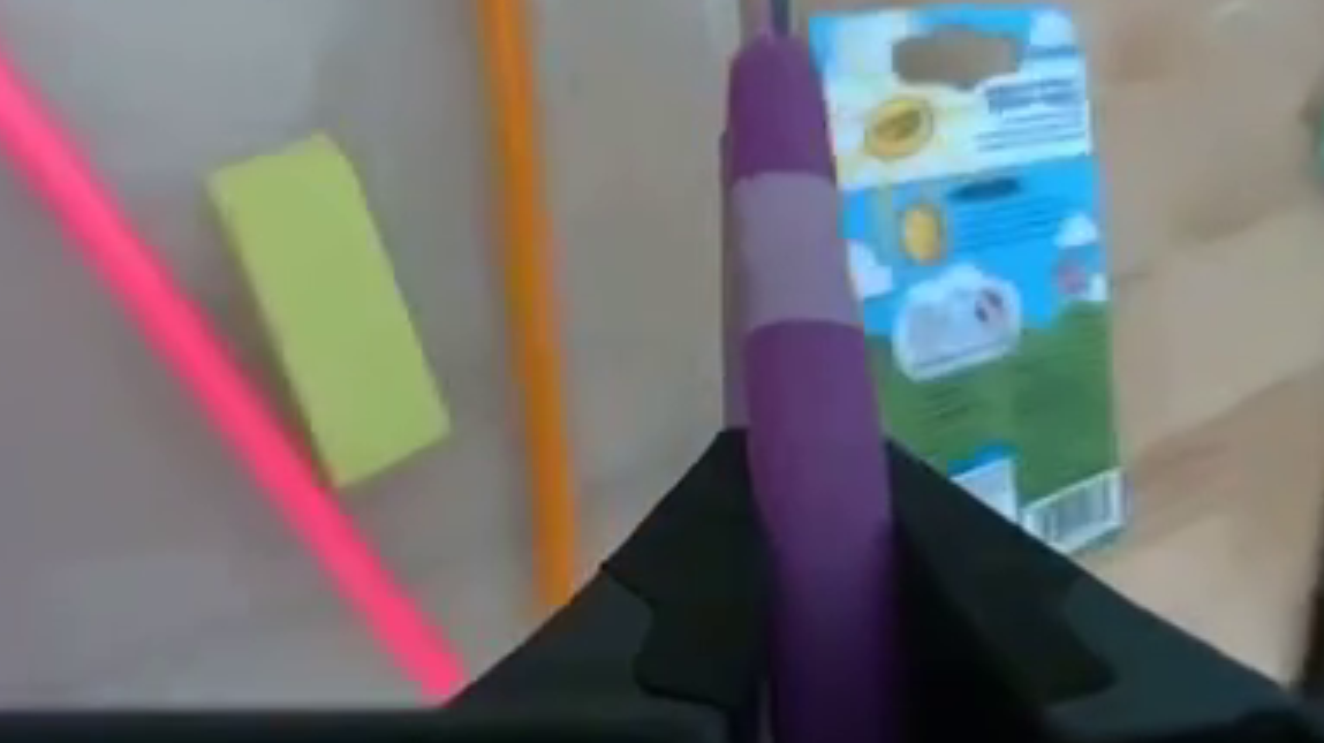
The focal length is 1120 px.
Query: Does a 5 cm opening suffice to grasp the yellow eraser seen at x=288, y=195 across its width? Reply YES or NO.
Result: YES
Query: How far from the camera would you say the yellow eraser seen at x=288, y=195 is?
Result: It's roughly 16 cm from the lens.
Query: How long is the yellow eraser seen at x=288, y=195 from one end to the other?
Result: Around 5 cm, longest side.
